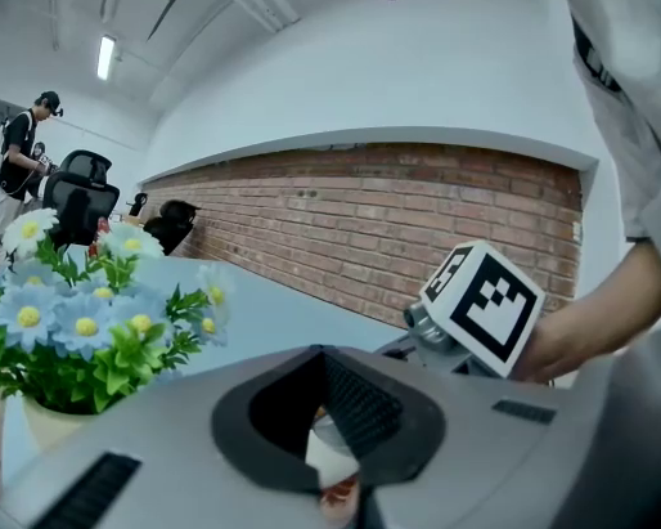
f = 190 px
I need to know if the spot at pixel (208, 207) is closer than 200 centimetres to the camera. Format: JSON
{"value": true}
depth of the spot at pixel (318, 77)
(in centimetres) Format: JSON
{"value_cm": 71.9}
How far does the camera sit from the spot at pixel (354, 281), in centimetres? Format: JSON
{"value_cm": 73.7}
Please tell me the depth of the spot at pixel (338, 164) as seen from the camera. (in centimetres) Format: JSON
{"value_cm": 80.0}
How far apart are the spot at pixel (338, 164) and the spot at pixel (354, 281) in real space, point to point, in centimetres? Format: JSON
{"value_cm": 51.9}
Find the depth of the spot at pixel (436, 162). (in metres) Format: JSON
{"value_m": 0.613}
